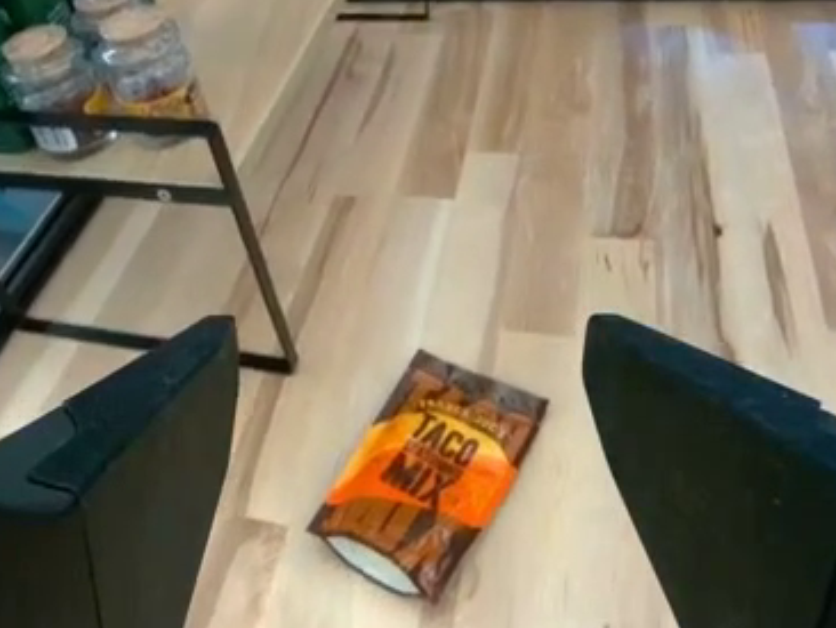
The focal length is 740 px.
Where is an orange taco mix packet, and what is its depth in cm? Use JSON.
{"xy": [428, 471], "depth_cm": 37.0}
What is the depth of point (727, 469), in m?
0.073
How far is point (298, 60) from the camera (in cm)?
40.9
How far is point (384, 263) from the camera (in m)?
0.494
